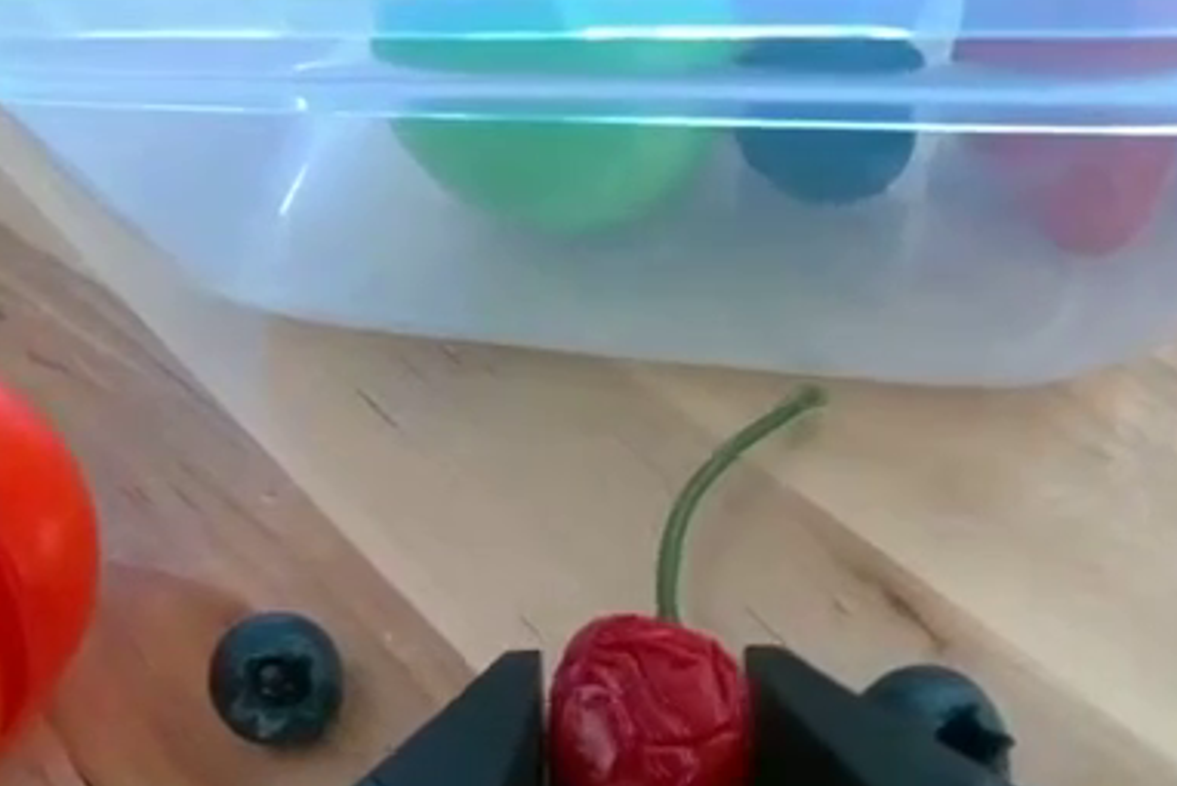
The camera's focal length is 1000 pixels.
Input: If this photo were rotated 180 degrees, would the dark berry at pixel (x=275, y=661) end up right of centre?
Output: yes
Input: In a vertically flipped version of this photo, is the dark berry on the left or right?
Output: left
